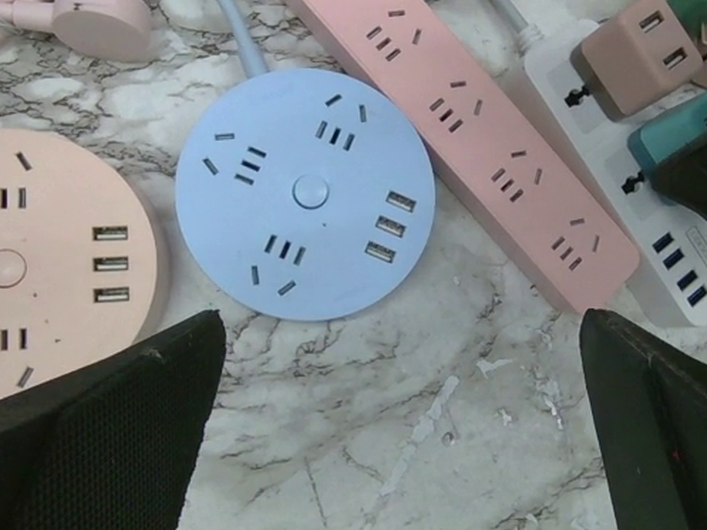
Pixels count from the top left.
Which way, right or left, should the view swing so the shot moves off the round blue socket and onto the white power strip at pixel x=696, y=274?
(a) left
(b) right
b
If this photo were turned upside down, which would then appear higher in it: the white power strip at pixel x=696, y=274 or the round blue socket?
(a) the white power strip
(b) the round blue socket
a
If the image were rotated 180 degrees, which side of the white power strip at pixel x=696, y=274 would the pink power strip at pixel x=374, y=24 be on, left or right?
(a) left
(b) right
b
